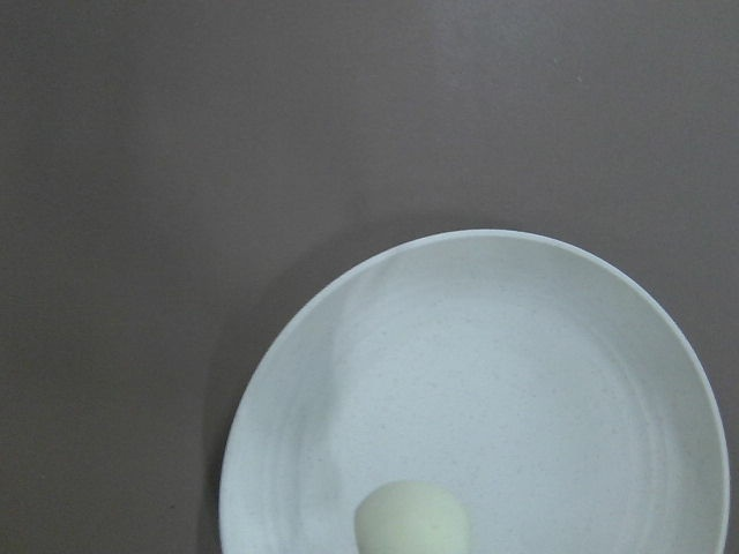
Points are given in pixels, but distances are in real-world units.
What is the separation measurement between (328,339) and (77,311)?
102mm

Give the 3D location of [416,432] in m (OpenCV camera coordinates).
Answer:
(0.019, 0.063, 0.223)

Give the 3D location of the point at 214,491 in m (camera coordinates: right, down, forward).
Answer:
(-0.062, 0.085, 0.215)

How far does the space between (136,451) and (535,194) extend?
201mm

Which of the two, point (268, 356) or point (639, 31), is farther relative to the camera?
point (639, 31)

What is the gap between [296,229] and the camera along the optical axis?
23.0 cm

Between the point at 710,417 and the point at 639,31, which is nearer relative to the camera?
the point at 710,417

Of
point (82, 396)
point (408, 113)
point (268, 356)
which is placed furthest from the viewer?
point (408, 113)

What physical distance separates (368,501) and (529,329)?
98 mm

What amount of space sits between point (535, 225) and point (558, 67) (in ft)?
0.25

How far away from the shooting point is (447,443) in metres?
0.22

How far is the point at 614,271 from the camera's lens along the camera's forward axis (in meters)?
0.22

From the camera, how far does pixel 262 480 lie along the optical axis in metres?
0.20

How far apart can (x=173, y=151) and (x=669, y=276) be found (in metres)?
0.23

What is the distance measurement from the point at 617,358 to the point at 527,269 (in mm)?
57

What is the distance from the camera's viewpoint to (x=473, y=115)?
0.800 feet

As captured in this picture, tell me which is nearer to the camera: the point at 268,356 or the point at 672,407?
the point at 268,356

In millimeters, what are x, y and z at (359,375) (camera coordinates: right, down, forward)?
(-4, 39, 220)

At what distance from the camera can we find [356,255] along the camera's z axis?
231 mm

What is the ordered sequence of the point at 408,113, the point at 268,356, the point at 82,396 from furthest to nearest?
the point at 408,113
the point at 82,396
the point at 268,356

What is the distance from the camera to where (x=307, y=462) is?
0.700ft

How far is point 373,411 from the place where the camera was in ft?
0.72

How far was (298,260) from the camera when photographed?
228 mm
